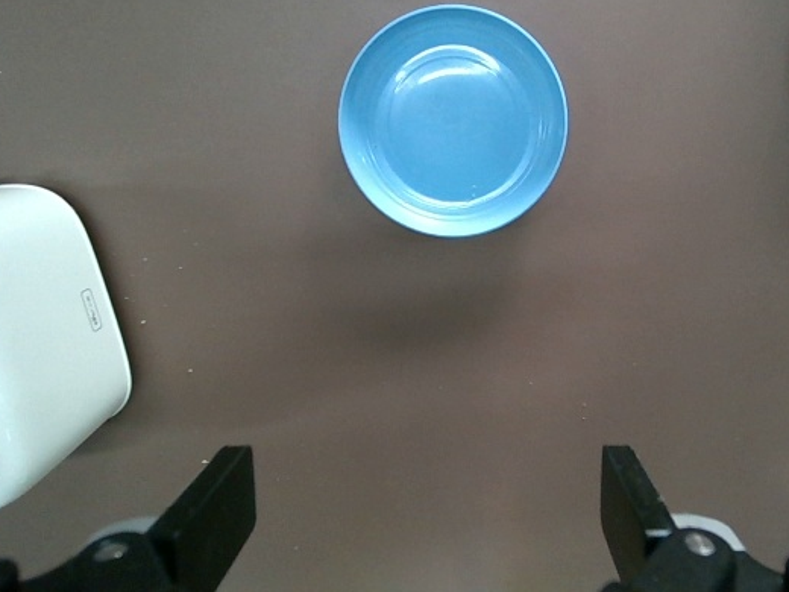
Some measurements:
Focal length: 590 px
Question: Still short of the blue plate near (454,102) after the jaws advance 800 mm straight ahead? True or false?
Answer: False.

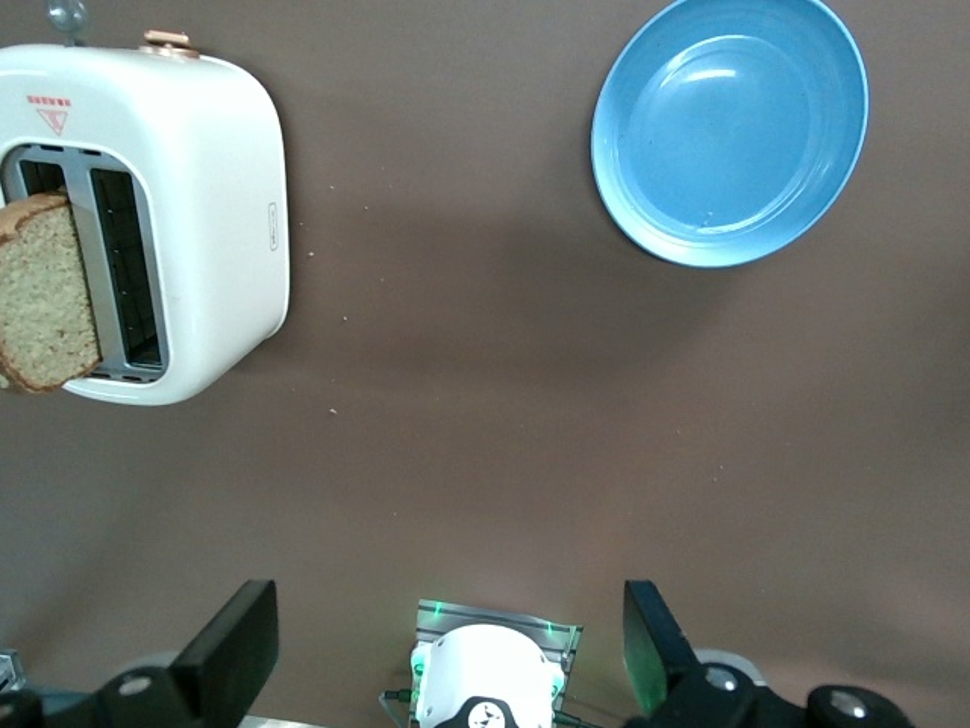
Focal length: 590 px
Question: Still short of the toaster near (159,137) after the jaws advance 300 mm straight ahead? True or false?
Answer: False.

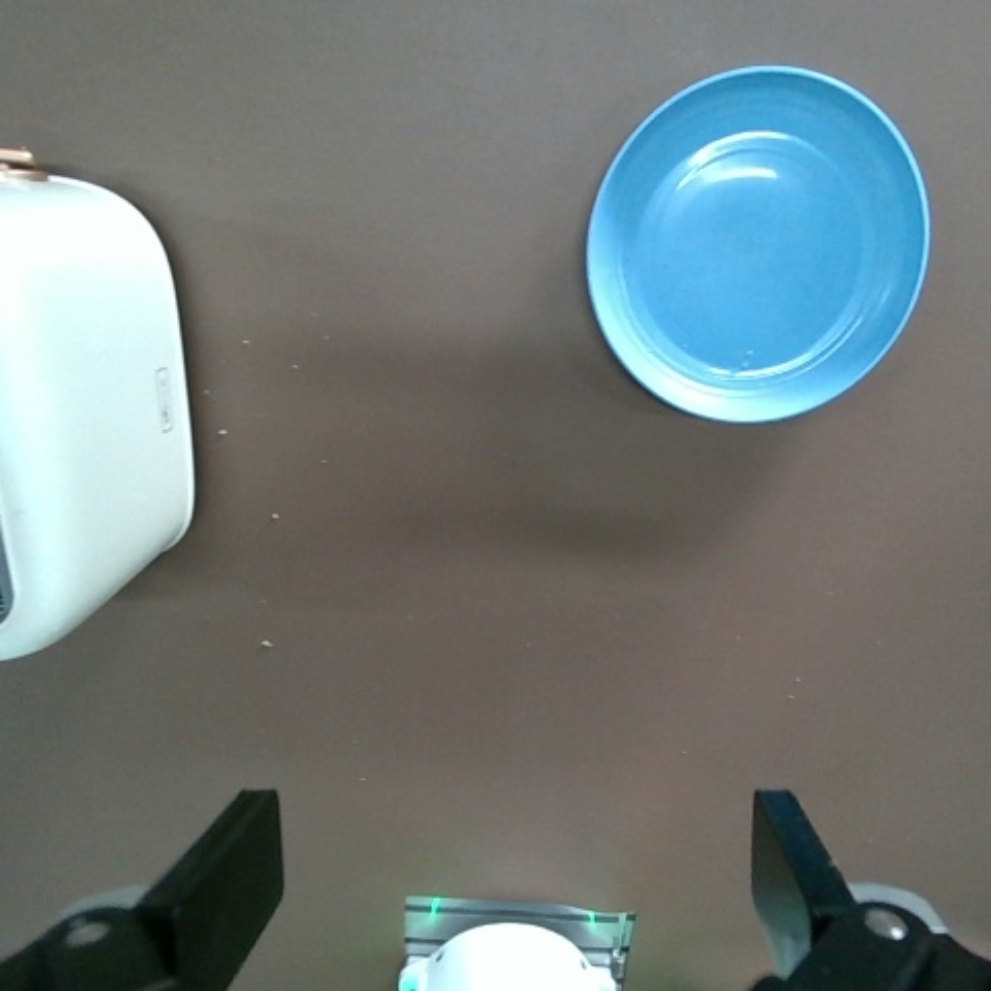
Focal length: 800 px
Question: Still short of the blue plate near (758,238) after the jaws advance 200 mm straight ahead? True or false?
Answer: True.

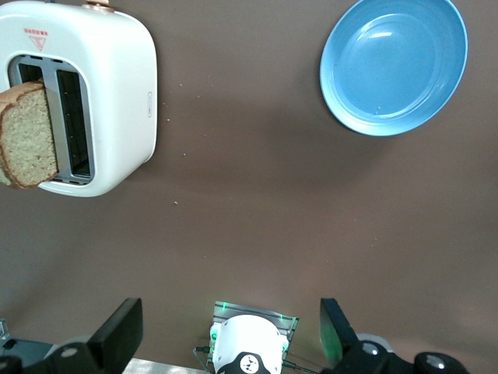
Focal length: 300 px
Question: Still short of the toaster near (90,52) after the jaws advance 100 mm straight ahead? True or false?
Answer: True.

